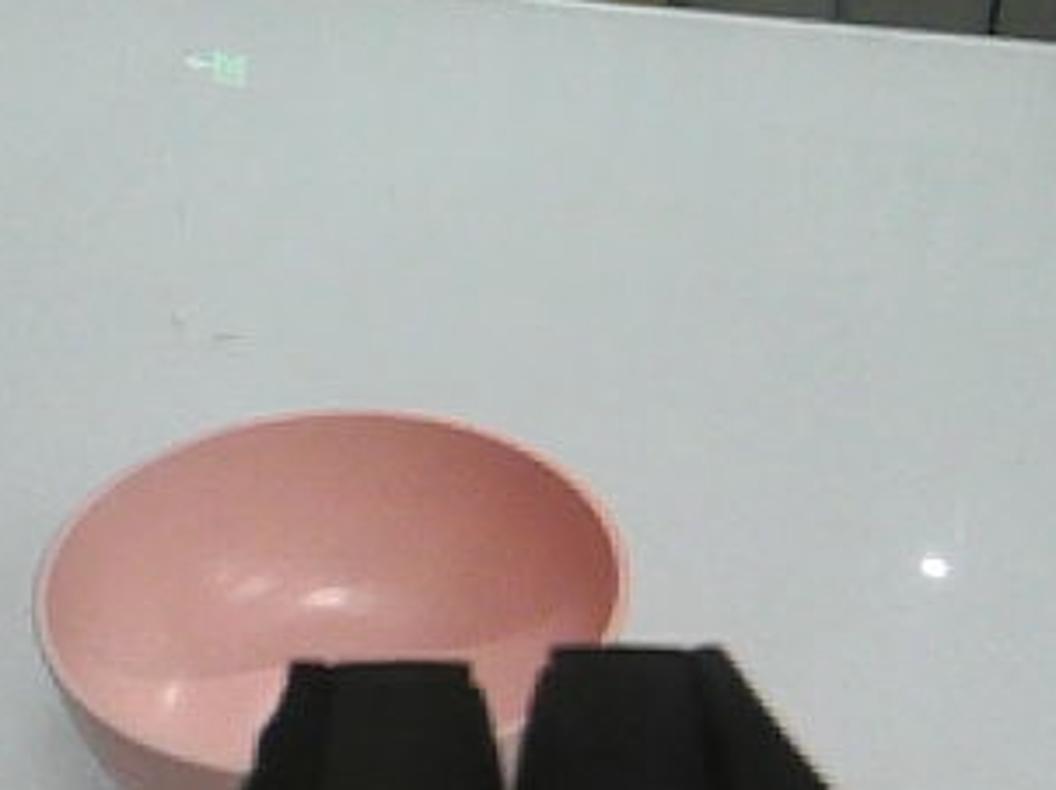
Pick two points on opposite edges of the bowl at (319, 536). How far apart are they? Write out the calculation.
Real size: about 13.3 cm
Opposite edges: (59, 679), (605, 518)
Size in pixels = sqrt((605 - 59)^2 + (679 - 518)^2) = 569 px
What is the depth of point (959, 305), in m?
0.619
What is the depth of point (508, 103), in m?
0.792
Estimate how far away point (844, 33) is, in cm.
86.8
